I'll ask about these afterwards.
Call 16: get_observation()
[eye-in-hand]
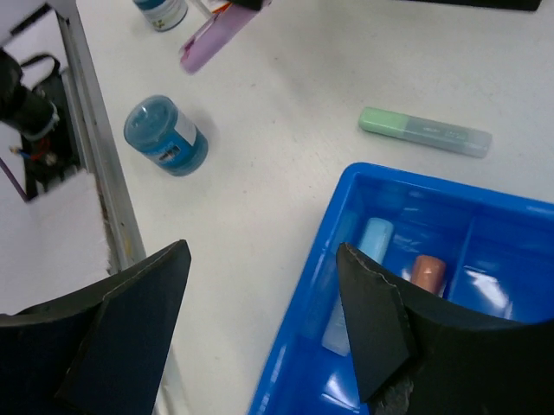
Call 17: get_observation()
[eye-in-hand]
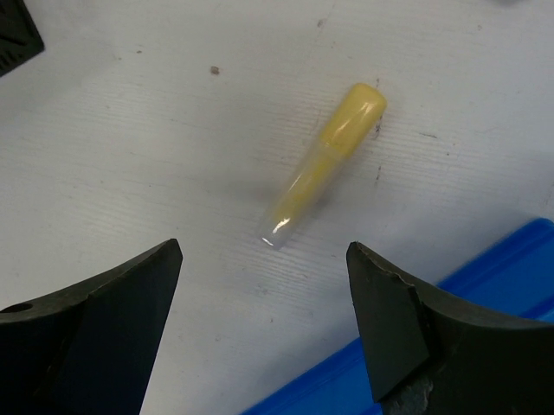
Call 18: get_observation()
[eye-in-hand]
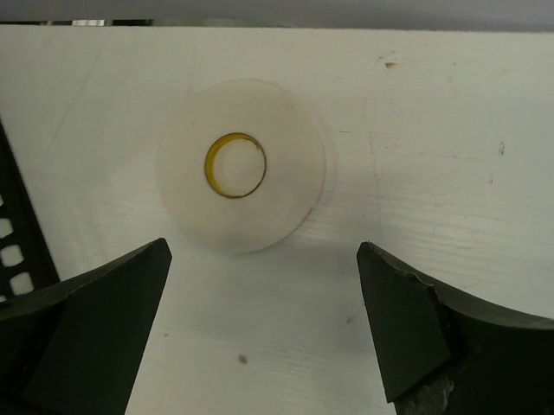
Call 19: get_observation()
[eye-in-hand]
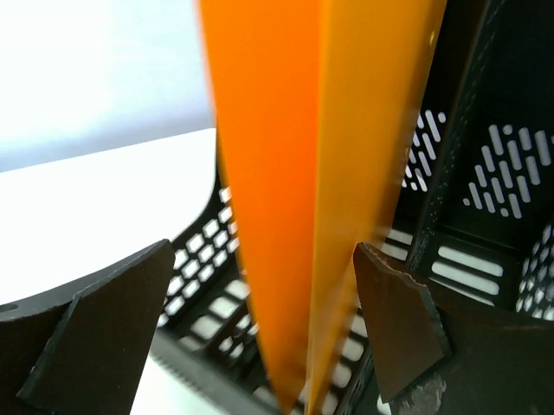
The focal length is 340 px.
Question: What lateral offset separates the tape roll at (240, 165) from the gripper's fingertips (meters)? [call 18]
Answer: Left: 0.018 m

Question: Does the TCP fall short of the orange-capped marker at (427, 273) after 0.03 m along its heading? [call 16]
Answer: Yes

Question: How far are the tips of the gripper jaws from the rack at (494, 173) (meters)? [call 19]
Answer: Approximately 0.241 m

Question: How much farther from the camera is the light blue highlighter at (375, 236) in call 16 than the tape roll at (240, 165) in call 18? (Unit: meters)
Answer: 0.062 m

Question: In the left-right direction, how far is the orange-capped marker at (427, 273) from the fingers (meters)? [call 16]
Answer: Right: 0.121 m

